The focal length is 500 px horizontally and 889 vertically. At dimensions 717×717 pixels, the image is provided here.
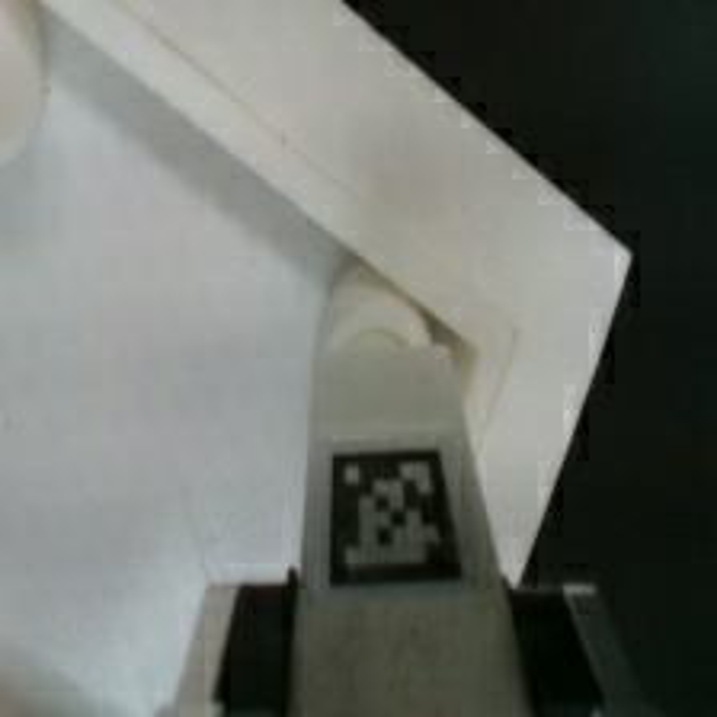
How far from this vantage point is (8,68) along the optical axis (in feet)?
0.40

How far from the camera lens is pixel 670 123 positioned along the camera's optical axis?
0.460 feet

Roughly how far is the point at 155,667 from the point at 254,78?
11.8 cm

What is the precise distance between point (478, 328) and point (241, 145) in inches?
2.35

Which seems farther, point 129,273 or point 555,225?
point 129,273

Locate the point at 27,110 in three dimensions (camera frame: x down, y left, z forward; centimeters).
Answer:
(-3.4, 8.5, 12.8)

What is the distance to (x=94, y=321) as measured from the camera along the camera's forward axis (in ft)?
0.47

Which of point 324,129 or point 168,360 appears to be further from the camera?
point 168,360

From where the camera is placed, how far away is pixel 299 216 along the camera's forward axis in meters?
0.14

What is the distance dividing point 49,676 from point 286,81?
14.0 cm

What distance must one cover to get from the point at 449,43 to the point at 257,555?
103mm

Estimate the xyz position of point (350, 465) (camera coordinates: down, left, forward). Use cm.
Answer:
(1.0, 0.2, 8.1)

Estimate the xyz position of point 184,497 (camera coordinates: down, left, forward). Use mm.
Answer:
(25, 55, 156)

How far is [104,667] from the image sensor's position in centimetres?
16.7

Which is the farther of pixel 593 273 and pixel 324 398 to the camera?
pixel 593 273

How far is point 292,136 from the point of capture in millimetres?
111

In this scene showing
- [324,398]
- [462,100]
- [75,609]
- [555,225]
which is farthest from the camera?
[75,609]

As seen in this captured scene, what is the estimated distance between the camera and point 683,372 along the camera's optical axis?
154 mm

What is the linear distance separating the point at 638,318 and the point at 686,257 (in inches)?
0.63

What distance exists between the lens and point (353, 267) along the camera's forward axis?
0.464 ft

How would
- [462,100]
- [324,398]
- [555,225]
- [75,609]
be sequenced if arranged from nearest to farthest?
[324,398], [555,225], [462,100], [75,609]

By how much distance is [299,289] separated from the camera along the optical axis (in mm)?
144
